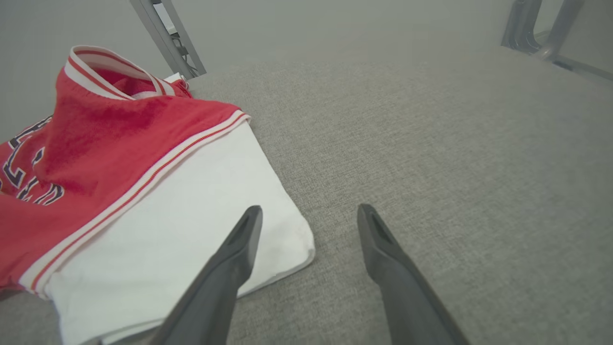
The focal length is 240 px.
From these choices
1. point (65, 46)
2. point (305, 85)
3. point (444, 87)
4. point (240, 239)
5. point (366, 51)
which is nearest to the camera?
point (240, 239)

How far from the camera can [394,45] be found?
24.5cm

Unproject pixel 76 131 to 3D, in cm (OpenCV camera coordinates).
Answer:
(-16.3, -4.3, 16.4)

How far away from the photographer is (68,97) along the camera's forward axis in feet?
0.510

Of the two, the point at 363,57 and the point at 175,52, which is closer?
the point at 363,57

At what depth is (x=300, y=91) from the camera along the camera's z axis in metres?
0.208

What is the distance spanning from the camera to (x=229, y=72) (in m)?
0.284

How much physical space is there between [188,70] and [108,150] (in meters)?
0.486

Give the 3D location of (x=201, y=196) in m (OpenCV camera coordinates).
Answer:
(-0.063, 0.003, 0.144)

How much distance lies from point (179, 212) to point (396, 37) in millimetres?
282

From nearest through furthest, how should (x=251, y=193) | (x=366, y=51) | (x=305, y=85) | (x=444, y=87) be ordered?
(x=251, y=193), (x=444, y=87), (x=305, y=85), (x=366, y=51)

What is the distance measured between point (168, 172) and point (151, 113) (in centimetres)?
6.0

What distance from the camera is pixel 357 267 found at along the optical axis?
0.102 m

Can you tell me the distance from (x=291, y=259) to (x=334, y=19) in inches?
25.63

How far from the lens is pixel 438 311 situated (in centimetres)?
5.7

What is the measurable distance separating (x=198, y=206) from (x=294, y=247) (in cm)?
6.7

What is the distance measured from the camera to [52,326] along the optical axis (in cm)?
10.9

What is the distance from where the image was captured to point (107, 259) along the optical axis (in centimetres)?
12.3

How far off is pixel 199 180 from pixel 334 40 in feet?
0.751

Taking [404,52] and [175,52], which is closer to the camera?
[404,52]

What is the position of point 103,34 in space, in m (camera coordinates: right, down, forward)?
(-0.409, -0.317, 0.461)

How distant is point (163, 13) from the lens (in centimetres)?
47.7

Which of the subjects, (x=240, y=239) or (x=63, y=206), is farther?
(x=63, y=206)
